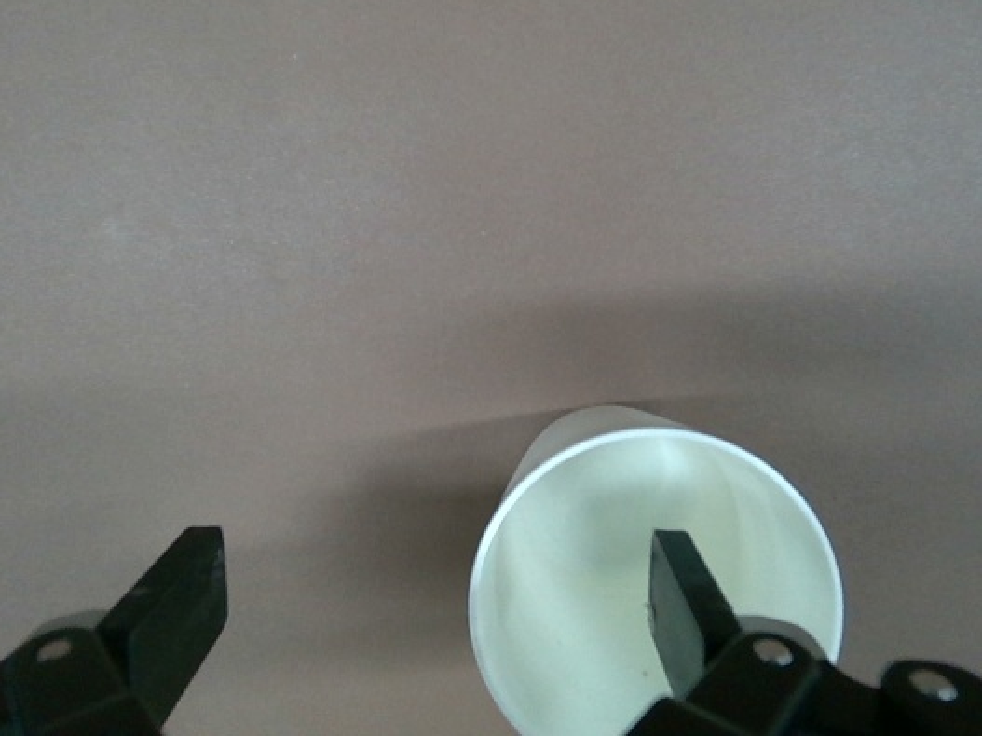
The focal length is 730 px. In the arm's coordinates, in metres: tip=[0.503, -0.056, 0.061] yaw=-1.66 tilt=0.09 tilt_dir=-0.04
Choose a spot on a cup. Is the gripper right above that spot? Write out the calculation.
Cup: at (565, 653)
Going straight down, the gripper lands at: (452, 490)
Error right in the picture ~ 0.031 m
Error up in the picture ~ -0.030 m
Picture right, in the arm's axes = (cos(yaw), sin(yaw)) = (cos(-1.66), sin(-1.66)) = (-0.089, -0.996)
Picture up, in the arm's axes = (-sin(yaw), cos(yaw)) = (0.996, -0.089)
Move = error right * picture right + error up * picture up = 0.031 * (-0.089, -0.996) + (-0.030) * (0.996, -0.089) = (-0.033, -0.028) m
New position = tip + move = (0.503, -0.056) + (-0.033, -0.028) = (0.470, -0.084) m
Distance to move = sqrt((-0.033)**2 + (-0.028)**2) = 0.043 m
Lined up (within 0.02 m)? 0.043 >= 0.02, so no
